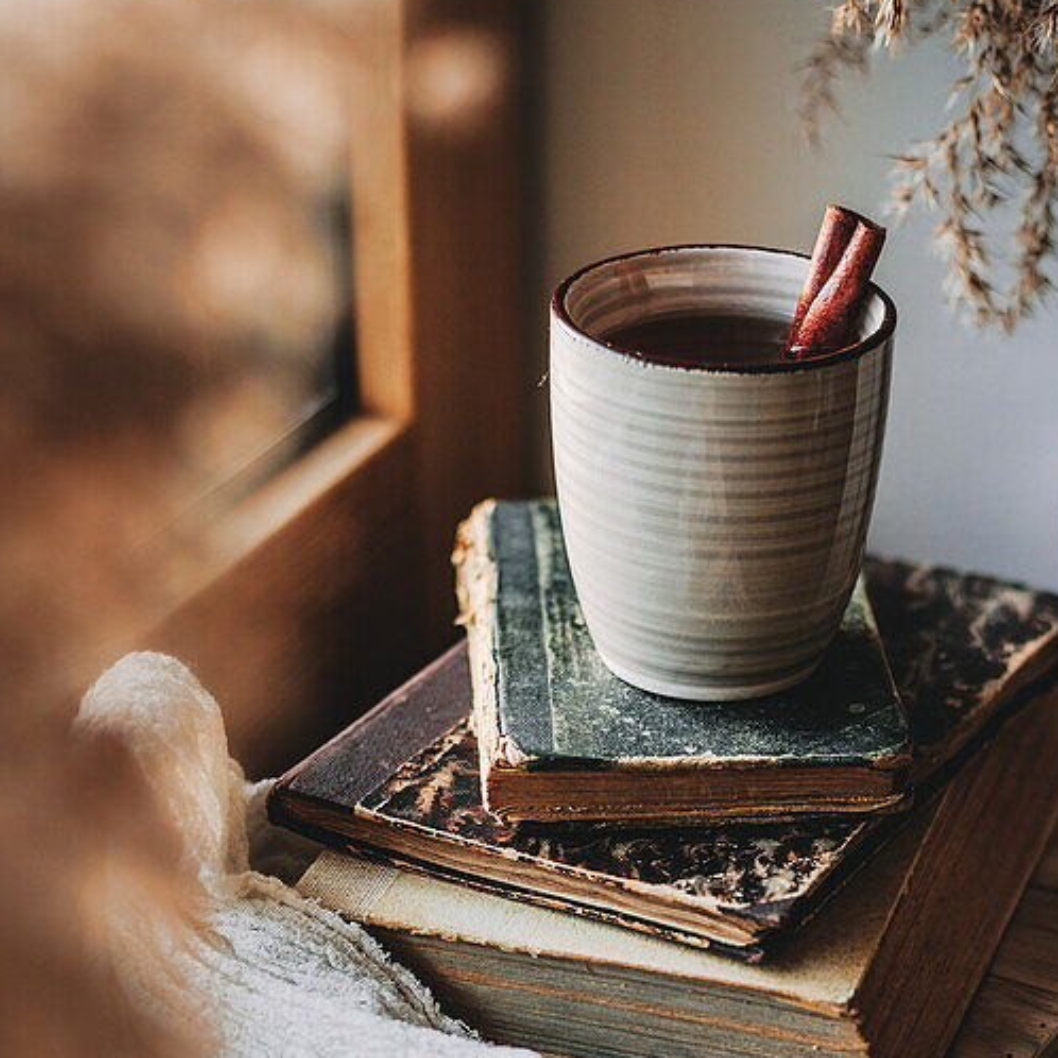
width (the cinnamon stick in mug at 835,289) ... 1.3 centimetres
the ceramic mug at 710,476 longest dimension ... 9.9 centimetres
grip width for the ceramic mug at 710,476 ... 7.1 centimetres
